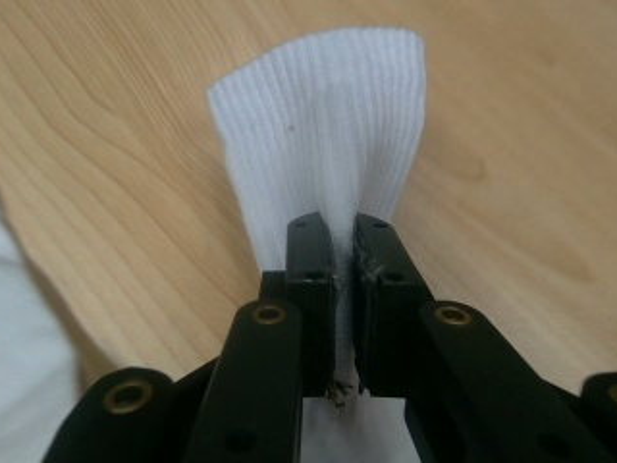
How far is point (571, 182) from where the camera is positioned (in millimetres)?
162

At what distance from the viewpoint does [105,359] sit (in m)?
0.131

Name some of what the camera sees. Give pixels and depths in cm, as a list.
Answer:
- ribbed sock (321, 116): 11.3 cm

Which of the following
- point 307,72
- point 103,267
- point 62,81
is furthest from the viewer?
point 62,81

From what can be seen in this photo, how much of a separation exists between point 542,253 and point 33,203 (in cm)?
18.3

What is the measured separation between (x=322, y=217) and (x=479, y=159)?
8.7 centimetres

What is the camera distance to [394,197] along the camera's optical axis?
5.05 inches

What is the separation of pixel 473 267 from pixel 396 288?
0.276ft

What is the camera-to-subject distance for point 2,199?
144mm

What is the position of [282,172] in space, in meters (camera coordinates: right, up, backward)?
(-0.007, 0.017, -0.118)

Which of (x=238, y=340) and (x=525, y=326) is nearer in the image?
(x=238, y=340)

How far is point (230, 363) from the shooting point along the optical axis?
0.197 ft

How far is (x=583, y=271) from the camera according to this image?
15.2 cm

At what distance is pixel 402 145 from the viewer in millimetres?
123

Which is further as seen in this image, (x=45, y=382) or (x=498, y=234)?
(x=498, y=234)

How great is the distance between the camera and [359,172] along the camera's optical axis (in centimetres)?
11.0

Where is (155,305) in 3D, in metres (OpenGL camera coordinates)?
(-0.051, -0.025, -0.137)

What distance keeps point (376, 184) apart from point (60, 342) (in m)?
0.110
